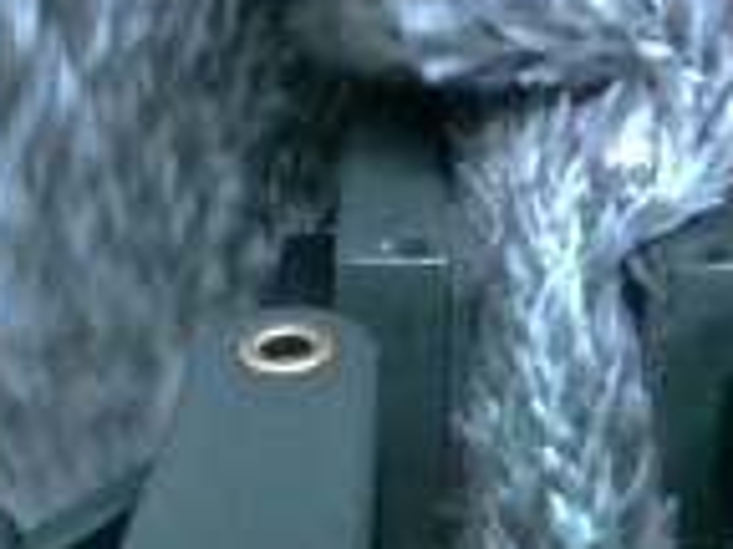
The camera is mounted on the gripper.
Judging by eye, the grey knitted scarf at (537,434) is 8.6 cm from the camera.
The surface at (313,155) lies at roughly 13.2 cm from the camera.
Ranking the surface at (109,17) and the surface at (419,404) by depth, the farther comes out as the surface at (109,17).
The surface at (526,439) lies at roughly 8.6 cm from the camera.
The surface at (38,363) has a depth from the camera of 12.7 cm.
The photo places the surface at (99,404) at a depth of 12.9 cm.
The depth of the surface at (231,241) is 13.2 cm.
